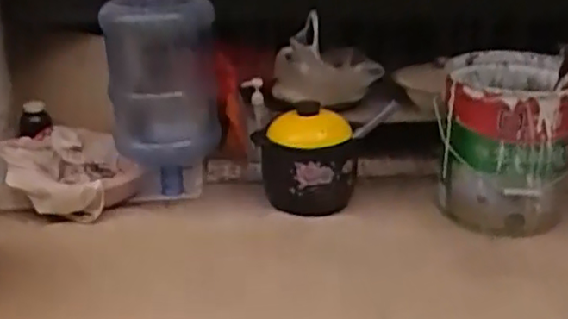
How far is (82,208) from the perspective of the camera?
60.17 inches

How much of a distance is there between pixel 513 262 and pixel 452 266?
114mm

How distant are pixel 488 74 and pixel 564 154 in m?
0.287

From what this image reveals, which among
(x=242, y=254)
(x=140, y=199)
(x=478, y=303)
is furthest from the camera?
(x=140, y=199)

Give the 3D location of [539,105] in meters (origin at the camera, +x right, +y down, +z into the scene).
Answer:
(0.499, -0.105, 1.309)

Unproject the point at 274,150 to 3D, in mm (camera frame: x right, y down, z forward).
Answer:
(-21, -20, 1449)

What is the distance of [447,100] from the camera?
1.439m

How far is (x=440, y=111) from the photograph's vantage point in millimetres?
1491

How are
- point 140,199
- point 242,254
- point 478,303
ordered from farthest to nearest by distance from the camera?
point 140,199, point 242,254, point 478,303

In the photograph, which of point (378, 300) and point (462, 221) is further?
point (462, 221)

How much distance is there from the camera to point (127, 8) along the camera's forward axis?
5.506 feet

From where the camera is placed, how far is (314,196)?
1507 mm

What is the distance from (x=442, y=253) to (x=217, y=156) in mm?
770

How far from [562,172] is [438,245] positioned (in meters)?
0.296

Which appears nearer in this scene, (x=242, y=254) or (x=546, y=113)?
(x=546, y=113)

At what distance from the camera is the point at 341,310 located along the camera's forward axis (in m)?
1.249

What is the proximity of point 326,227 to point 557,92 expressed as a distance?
55.8 cm

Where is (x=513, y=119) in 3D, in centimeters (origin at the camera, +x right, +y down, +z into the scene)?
(46.0, -8.1, 134.4)

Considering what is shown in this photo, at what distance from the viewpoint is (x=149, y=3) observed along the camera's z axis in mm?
1548

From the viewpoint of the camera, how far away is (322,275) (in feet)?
4.484

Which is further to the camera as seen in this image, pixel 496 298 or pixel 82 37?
pixel 82 37

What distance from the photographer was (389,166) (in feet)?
6.087

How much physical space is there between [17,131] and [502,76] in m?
1.313
